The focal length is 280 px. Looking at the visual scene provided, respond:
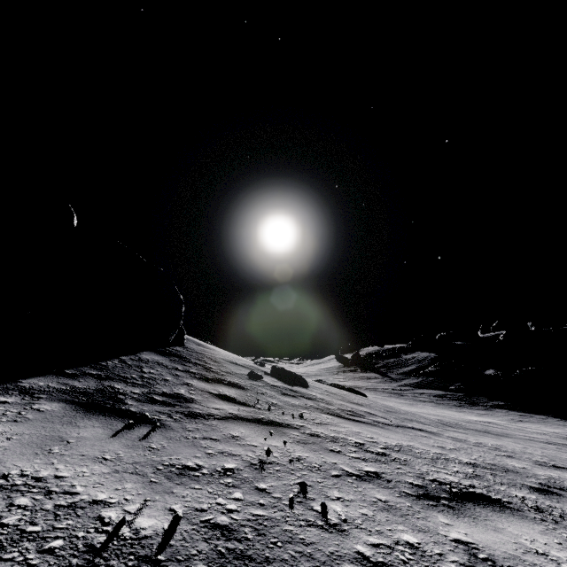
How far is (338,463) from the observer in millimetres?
2615

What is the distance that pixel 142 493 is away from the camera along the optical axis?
1.61m

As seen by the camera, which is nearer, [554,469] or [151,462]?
[151,462]

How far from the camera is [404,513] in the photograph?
1891 millimetres

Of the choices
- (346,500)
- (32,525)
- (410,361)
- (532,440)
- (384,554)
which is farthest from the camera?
(410,361)

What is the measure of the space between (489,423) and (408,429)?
15.2 m

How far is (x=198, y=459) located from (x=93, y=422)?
3.80ft

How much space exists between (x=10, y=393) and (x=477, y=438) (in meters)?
8.56

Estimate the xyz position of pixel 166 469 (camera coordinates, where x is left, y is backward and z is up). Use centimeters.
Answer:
(79, -193, -127)

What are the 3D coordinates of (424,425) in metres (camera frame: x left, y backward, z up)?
(-3.78, -7.58, -3.80)

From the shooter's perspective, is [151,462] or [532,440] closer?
[151,462]

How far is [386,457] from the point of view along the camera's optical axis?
10.3ft

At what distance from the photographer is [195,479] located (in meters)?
1.86

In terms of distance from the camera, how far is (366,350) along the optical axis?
69.4m

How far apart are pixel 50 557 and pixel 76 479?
63cm

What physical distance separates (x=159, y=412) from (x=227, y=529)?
2.16 meters

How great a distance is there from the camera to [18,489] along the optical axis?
1.46m

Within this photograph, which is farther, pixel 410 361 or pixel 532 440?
pixel 410 361

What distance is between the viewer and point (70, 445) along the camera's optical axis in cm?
205

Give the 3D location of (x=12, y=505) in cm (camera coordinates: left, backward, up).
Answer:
(127, -133, -104)

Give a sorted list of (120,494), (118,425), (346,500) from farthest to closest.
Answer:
(118,425)
(346,500)
(120,494)

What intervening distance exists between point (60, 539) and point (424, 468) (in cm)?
318

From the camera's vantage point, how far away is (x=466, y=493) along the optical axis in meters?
2.52
